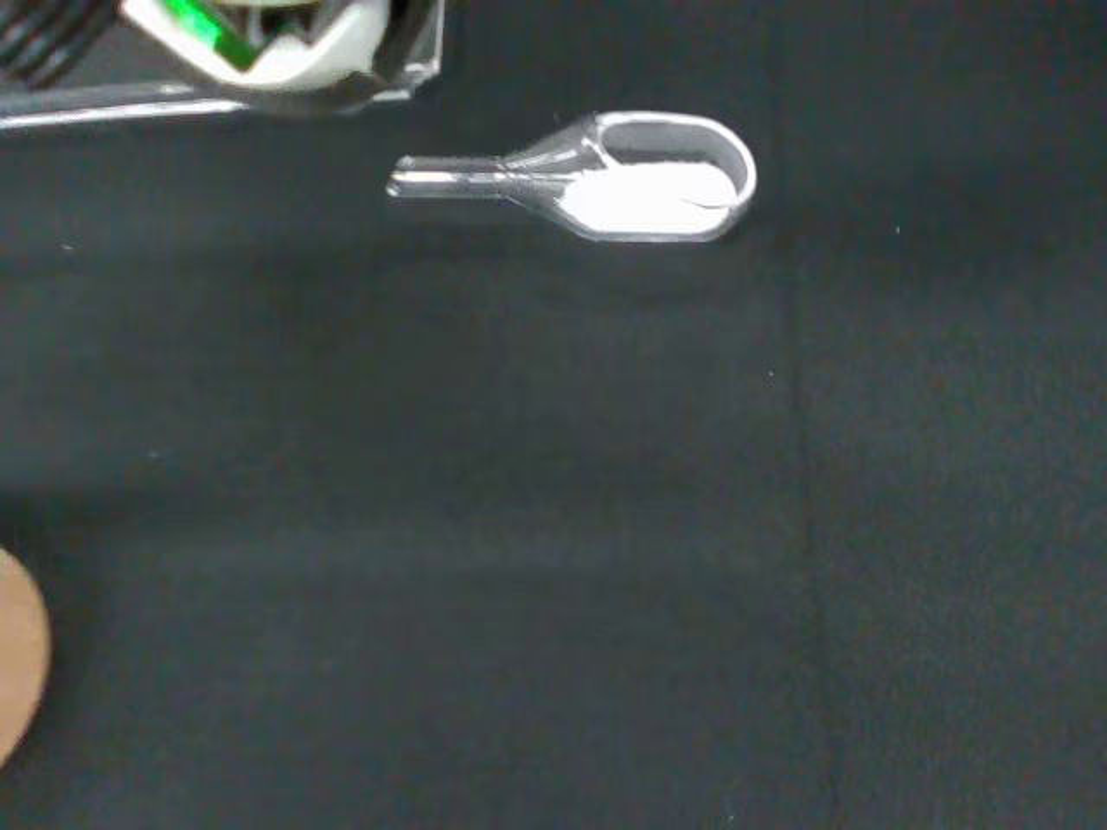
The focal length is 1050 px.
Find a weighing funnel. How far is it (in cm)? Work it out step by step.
Location: (609, 178)
Endpoints: (390, 177), (756, 177)
Apparent span = 756 − 390 = 366 px
Actual span ≈ 11.3 cm
Distance = focal length × actual span / apparent span = 1050 × 11.3 / 366 = 32.4 cm
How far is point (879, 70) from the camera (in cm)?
33.3
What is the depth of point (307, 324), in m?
0.31
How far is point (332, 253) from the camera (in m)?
0.32
